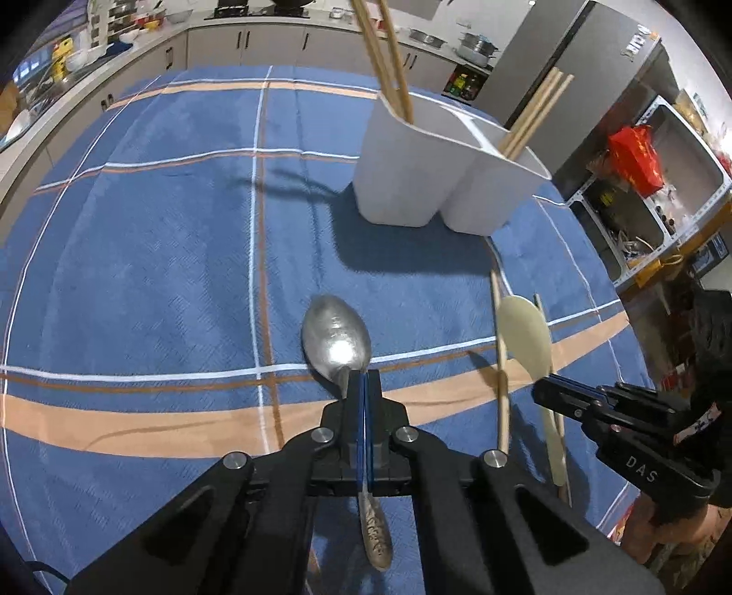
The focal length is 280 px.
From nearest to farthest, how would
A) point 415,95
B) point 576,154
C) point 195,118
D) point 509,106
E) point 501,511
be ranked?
point 501,511
point 415,95
point 195,118
point 576,154
point 509,106

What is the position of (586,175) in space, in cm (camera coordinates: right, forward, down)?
(127.8, 111.0, -75.1)

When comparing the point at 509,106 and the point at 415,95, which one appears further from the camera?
the point at 509,106

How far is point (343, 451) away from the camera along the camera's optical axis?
0.077 m

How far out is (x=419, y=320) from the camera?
19.0 centimetres

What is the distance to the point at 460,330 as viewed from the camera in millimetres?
197

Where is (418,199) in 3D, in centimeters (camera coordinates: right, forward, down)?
(4.1, 19.7, -7.9)

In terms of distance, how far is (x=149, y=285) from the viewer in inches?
5.52

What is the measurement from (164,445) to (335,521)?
0.099m

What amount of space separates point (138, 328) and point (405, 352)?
168mm

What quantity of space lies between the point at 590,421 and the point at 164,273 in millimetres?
275

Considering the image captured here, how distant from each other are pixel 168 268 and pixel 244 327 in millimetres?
69

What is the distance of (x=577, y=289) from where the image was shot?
0.930 feet

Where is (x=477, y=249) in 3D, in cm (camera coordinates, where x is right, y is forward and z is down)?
(10.6, 24.7, -5.3)

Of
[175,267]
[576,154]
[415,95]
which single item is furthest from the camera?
[576,154]

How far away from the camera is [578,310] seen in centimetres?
26.5

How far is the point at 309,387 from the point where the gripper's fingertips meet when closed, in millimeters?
36

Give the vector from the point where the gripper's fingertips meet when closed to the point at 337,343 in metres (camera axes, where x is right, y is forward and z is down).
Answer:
(-0.014, 0.023, -0.014)

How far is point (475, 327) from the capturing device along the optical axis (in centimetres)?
20.3

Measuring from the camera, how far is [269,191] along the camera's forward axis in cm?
20.3

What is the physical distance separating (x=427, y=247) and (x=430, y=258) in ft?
0.035

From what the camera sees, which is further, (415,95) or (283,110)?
(283,110)

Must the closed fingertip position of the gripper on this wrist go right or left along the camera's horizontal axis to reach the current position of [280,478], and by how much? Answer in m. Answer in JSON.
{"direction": "left", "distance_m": 0.021}

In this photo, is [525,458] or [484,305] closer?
[525,458]

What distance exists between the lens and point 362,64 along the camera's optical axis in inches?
57.19

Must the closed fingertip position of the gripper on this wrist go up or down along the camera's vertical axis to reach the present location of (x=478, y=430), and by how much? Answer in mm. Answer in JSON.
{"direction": "down", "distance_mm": 49}

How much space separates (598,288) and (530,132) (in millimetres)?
262
